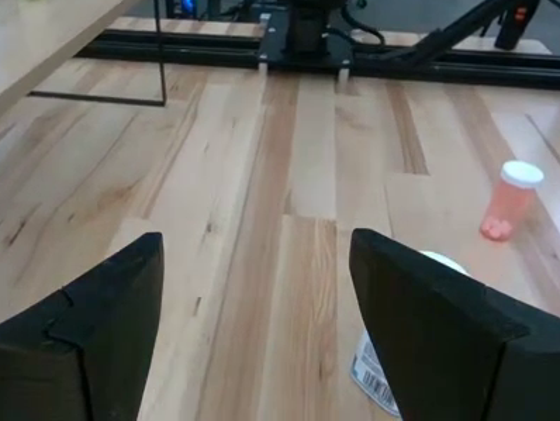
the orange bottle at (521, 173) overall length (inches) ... 2.6
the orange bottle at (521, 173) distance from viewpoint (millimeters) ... 329
